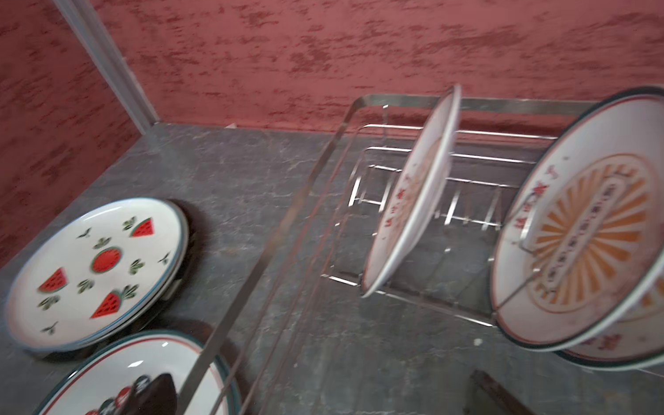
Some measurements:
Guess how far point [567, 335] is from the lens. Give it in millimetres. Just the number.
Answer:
178
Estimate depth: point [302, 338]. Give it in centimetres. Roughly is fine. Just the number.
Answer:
30
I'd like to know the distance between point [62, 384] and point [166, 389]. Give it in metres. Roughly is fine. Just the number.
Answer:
0.29
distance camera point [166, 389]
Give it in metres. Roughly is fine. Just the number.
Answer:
0.09
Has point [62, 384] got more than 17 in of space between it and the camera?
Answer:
No
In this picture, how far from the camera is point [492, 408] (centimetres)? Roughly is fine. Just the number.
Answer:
8
